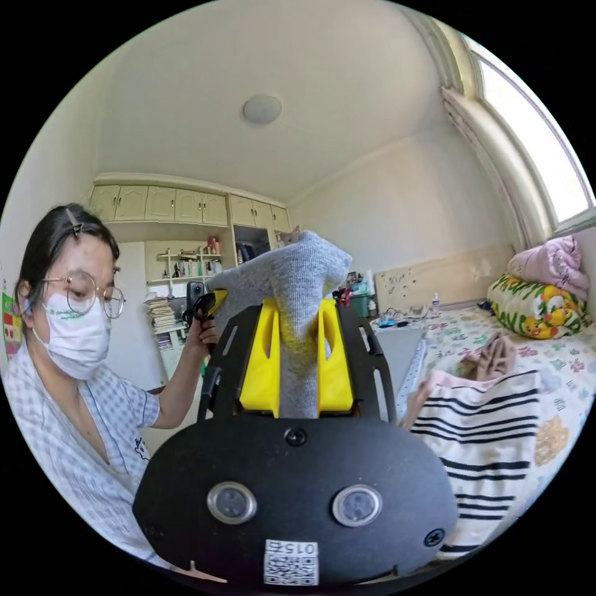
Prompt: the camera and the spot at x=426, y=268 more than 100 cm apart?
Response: yes

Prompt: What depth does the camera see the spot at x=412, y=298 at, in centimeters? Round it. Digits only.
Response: 294

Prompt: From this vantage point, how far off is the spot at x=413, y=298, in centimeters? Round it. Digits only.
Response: 293

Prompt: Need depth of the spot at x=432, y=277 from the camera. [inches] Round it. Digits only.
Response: 106

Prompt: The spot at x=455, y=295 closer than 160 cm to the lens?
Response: no

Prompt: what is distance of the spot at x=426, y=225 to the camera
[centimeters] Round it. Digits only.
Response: 264

